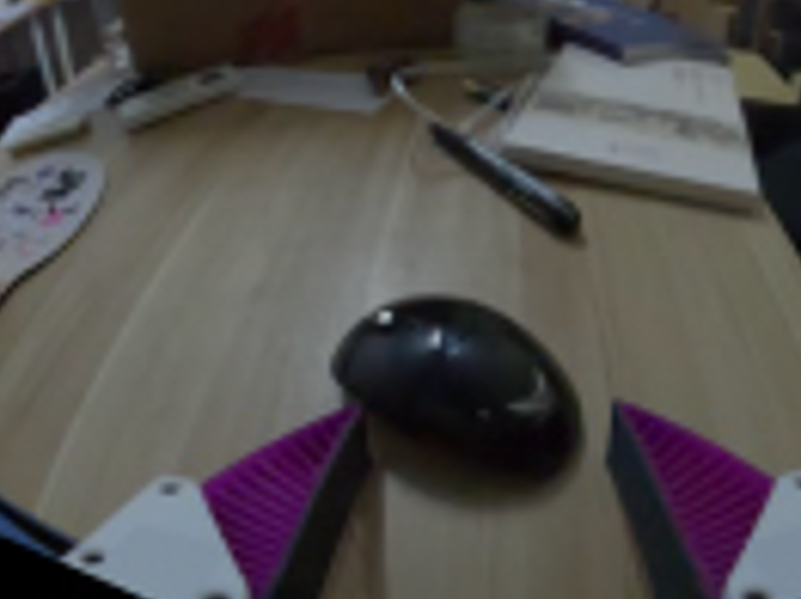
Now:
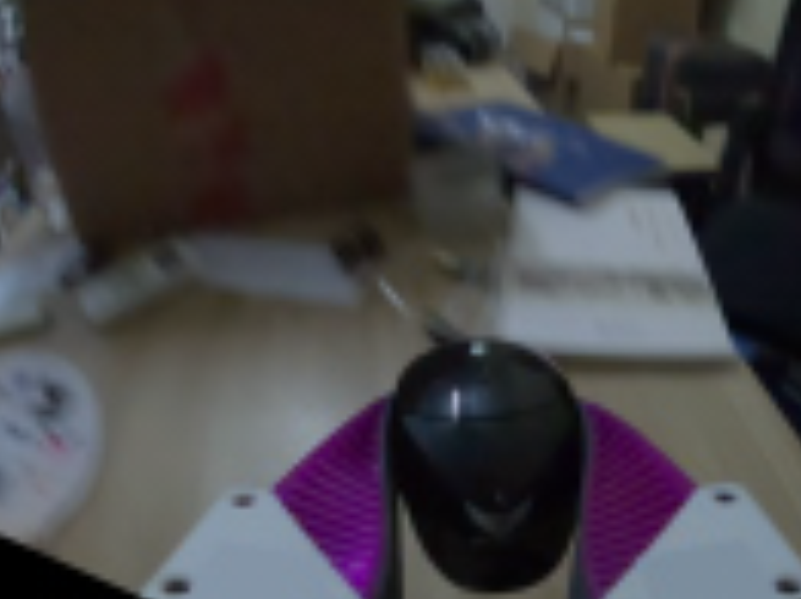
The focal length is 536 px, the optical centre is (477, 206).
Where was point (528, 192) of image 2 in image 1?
[577, 48]
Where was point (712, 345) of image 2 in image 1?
[736, 184]
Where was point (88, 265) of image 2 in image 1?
[137, 86]
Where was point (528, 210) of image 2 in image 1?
[571, 59]
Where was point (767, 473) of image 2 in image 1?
[778, 325]
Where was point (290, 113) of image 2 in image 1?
out of view
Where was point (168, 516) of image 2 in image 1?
[125, 268]
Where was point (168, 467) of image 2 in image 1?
[145, 229]
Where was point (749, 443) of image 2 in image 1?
[761, 288]
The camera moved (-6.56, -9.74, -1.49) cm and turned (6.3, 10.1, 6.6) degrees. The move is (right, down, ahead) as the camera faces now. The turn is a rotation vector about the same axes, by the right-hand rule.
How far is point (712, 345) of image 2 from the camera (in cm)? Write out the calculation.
Same point in image 1: (736, 184)
Lens distortion: too large to triangulate
Depth ~ 36.5 cm
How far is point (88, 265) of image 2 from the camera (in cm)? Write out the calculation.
Same point in image 1: (137, 86)
Lens distortion: too large to triangulate
Depth ~ 46.4 cm
